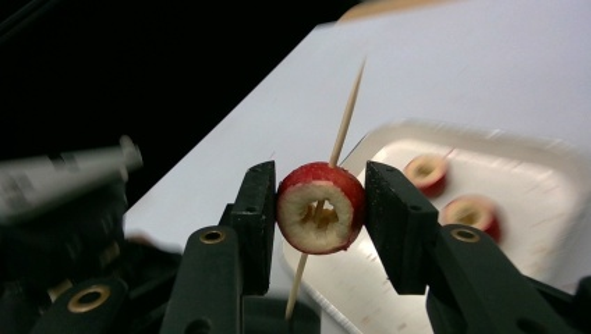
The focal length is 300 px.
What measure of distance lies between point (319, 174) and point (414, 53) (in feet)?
1.128

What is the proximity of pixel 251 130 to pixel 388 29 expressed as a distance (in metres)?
0.254

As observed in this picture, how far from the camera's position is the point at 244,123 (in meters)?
0.498

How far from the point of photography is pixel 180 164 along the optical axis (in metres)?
0.521

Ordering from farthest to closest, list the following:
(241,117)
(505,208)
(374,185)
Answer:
(241,117), (505,208), (374,185)

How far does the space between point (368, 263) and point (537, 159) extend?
128 millimetres

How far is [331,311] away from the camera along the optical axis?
195 mm

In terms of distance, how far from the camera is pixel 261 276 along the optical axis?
7.4cm

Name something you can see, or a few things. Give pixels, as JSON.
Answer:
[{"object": "thin wooden skewer", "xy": [344, 117]}]

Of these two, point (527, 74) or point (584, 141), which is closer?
point (584, 141)

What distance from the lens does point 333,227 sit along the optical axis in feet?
0.271

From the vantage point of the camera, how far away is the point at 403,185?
0.080 m

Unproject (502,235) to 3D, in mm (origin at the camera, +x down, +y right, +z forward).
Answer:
(40, 118, 172)

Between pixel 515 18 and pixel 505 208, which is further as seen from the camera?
pixel 515 18

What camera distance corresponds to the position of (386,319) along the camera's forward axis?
17.3 cm

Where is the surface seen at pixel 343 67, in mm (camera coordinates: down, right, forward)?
(-145, 71, 443)

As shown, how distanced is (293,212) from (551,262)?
0.154 m

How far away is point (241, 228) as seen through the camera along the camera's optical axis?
0.072 metres
